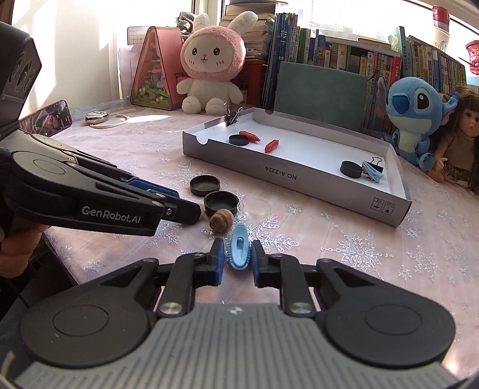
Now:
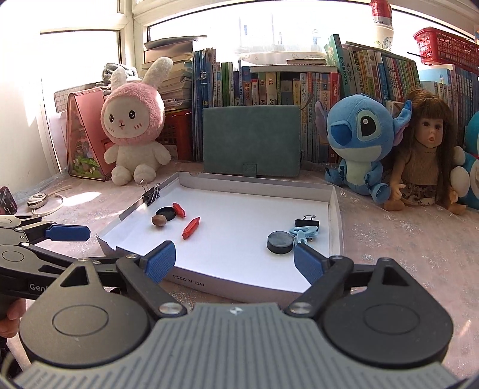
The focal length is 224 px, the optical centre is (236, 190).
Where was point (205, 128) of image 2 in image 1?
[280, 78]
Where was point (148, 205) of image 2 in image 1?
[227, 125]
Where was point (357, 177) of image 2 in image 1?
[407, 145]
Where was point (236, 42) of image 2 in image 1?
[308, 16]
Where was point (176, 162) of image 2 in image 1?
[244, 105]
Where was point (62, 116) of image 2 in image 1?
[132, 49]
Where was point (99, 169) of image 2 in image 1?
[167, 99]
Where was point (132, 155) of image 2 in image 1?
[207, 88]
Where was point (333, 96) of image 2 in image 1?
[394, 76]
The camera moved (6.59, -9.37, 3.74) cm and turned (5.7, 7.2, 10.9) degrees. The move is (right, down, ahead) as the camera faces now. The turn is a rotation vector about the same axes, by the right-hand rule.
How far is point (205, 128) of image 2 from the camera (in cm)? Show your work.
Match in image 1: (280, 78)
Lens distortion: too large to triangulate
Depth ≈ 48.5 cm
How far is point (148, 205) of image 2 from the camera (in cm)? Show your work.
Match in image 1: (227, 125)
Lens distortion: too large to triangulate
Depth ≈ 36.0 cm
